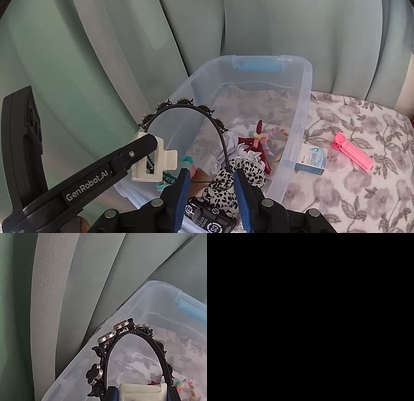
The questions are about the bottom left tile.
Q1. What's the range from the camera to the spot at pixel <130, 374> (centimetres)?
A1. The spot at pixel <130, 374> appears at a camera distance of 34.8 centimetres.

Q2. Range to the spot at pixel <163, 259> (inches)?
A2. The estimated depth of the spot at pixel <163, 259> from the camera is 13.9 inches.

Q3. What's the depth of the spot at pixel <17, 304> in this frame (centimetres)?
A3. The z-distance from the camera to the spot at pixel <17, 304> is 28.4 centimetres.

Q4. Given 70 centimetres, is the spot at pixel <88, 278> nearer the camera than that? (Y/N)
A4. Y

